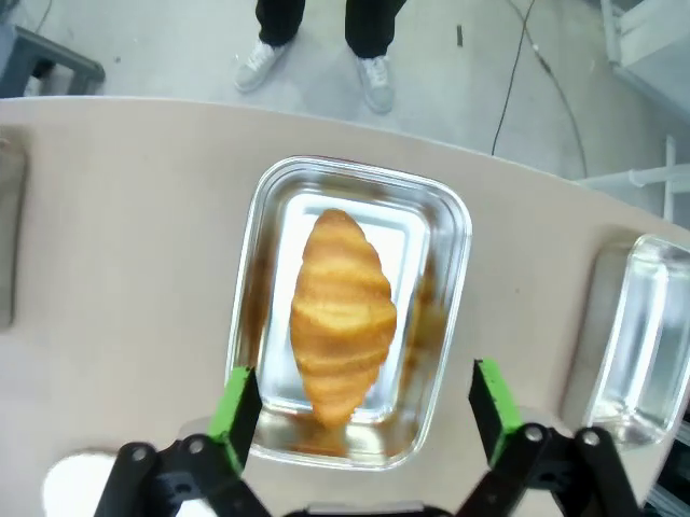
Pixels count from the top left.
What's the overall length of the bread?
Answer: Approximately 0.129 m
0.06 m of clearance, enough for the outer steel tray seen at column 415, row 221? Yes or no?
Answer: No
the bread how wide
Answer: Approximately 0.064 m
I'm wondering how far the outer steel tray seen at column 415, row 221 is from the bread seen at column 343, row 317.
Answer: Approximately 0.088 m
What's nearer the camera in this picture, the outer steel tray seen at column 415, row 221 or the bread?
Answer: The bread
